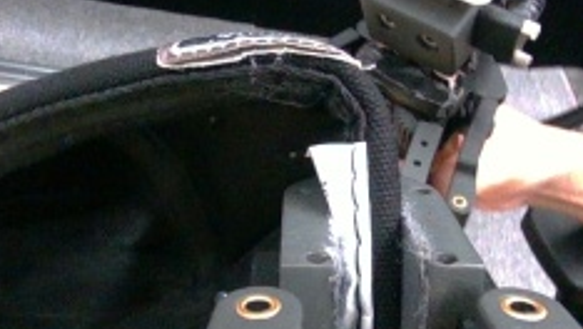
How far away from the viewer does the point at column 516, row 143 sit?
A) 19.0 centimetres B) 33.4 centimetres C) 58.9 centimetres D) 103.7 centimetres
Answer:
B)
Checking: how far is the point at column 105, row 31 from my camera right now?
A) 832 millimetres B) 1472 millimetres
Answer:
B)
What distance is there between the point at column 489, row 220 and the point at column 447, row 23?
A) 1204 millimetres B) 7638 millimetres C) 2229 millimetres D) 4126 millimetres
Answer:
A)
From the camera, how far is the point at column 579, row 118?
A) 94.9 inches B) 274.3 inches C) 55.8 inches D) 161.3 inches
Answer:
C)
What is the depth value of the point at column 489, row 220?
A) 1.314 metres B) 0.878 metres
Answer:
A)
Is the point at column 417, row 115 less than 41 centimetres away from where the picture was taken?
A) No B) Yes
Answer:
B)
